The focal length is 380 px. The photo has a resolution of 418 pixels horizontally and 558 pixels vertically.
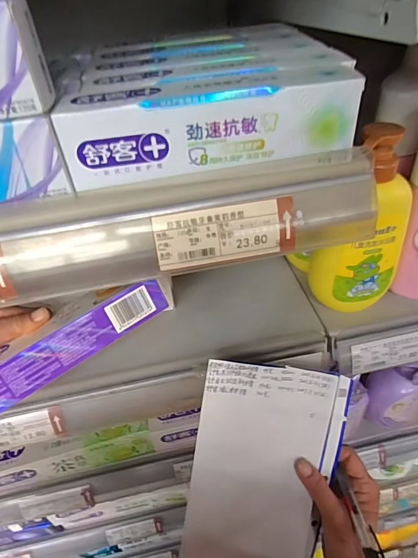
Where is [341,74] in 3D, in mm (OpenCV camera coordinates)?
(81, -124, 232)

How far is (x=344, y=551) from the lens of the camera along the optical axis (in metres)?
0.35

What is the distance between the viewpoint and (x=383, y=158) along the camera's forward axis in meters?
0.32

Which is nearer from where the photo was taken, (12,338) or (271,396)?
(12,338)

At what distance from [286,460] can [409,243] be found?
0.25 meters

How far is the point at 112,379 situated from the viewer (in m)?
0.39

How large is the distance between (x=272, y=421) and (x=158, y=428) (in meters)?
0.18

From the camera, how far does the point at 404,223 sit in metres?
0.35

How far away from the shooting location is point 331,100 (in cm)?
23.1

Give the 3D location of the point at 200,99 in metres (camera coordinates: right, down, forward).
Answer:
(-0.005, -0.105, 0.223)

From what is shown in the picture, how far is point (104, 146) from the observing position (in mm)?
234

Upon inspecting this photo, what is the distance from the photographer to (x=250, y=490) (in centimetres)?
39.2

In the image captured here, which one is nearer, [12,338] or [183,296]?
[12,338]

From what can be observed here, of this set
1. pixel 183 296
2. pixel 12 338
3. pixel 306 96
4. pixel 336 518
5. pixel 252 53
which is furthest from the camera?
pixel 183 296

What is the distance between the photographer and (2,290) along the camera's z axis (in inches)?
9.46

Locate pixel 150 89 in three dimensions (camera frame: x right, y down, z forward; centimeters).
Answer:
(-3.7, -11.9, 24.0)

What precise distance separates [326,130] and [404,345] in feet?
0.89

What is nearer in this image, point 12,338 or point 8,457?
point 12,338

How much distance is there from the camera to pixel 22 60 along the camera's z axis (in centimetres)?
20.0

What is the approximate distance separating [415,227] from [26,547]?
2.427ft

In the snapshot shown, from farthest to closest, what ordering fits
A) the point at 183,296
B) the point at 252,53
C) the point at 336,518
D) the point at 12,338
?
1. the point at 183,296
2. the point at 336,518
3. the point at 12,338
4. the point at 252,53

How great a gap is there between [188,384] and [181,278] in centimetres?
14.7

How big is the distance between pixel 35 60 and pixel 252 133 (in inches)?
5.12
